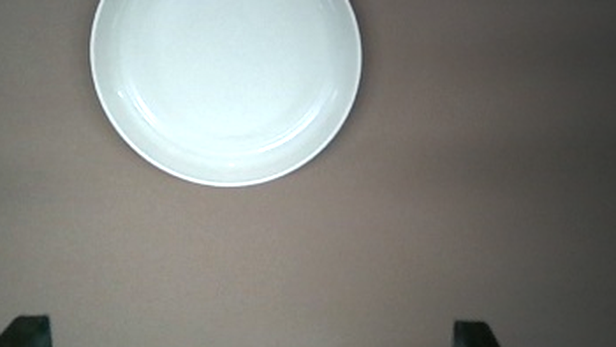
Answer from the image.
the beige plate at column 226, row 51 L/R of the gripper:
left
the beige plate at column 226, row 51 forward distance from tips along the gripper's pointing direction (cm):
36.2
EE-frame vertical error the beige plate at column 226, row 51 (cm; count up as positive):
+4.5
